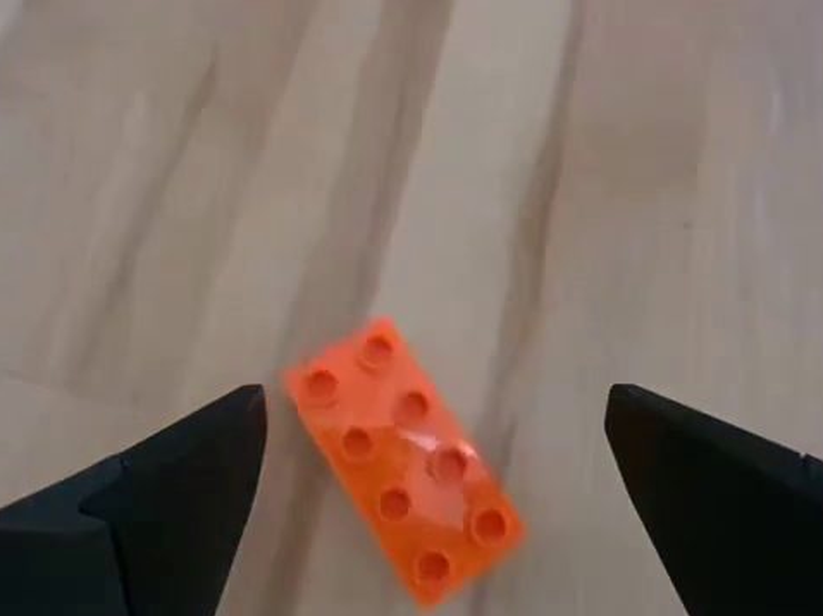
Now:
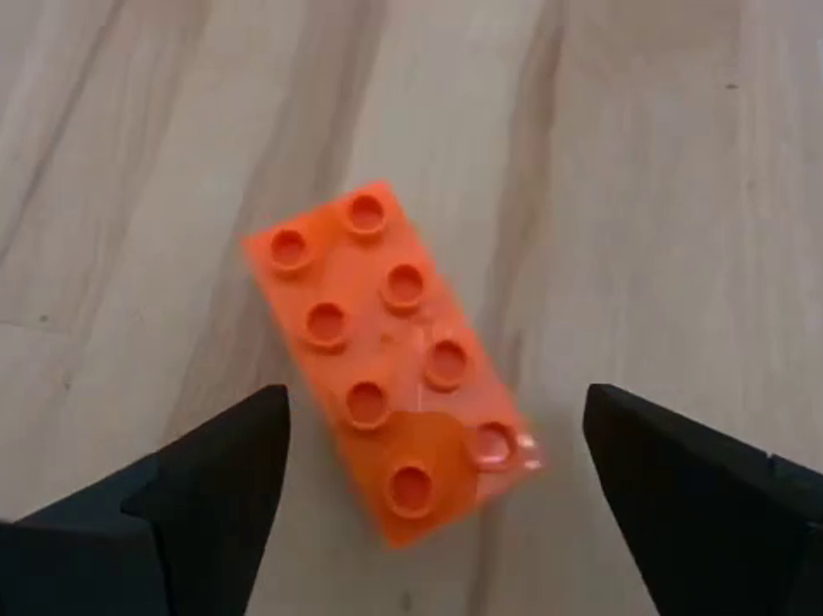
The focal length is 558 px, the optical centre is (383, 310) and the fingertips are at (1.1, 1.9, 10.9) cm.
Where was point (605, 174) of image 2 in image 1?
[586, 296]
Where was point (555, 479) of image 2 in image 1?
[538, 548]
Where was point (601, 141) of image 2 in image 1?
[584, 267]
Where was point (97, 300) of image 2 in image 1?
[173, 384]
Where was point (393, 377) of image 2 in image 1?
[407, 482]
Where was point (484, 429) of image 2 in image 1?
[482, 516]
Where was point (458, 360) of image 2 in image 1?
[459, 464]
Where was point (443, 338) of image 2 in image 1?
[445, 449]
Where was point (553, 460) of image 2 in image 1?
[536, 533]
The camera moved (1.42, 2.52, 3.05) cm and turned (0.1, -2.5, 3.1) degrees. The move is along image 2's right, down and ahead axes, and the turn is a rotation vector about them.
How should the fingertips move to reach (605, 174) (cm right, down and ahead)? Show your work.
Match in image 1: (586, 296)
Lens distortion: small
With the camera's turn undone = (586, 296) rotated by (-0.1, 2.5, -3.1) degrees = (613, 285)
Parallax in y = 285 − 174 = 111 px
Pixels from centre = 285 − 310 = -25 px
Depth = (focal length × move down − pixels from centre × move ahead) / parallax = (558 × 2.52 − (-25) × 3.05) / 111 = (1406.16 − (-76.25)) / 111 = 1482.41 / 111 = 13.4 cm
Right of the camera = (x − centre x) × depth / focal length = (605 − 383) × 13.4 / 558 = 5.3 cm
Down from the camera = (y − centre y) × depth / focal length = (174 − 310) × 13.4 / 558 = -3.3 cm
From the fingertips = (right, down, depth) − fingertips = (5.3, -3.3, 13.4) − (1.1, 1.9, 10.9) = (4.2, -5.2, 2.5) cm
Would closing now pinch that exact spot? no
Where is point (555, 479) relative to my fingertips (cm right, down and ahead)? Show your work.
Match in image 1: (538, 548)
Lens distortion: small
With the camera's turn undone = (538, 548) rotated by (-0.1, 2.5, -3.1) degrees = (578, 543)
Parallax in y = 543 − 479 = 64 px
Pixels from centre = 543 − 310 = 233 px
Depth = (focal length × move down − pixels from centre × move ahead) / parallax = (558 × 2.52 − 233 × 3.05) / 64 = (1406.16 − 710.65) / 64 = 695.51 / 64 = 10.9 cm
Right of the camera = (x − centre x) × depth / focal length = (555 − 383) × 10.9 / 558 = 3.4 cm
Down from the camera = (y − centre y) × depth / focal length = (479 − 310) × 10.9 / 558 = 3.3 cm
From the fingertips = (right, down, depth) − fingertips = (3.4, 3.3, 10.9) − (1.1, 1.9, 10.9) = (2.3, 1.4, 0.0) cm
Would closing now pinch that exact spot? maybe
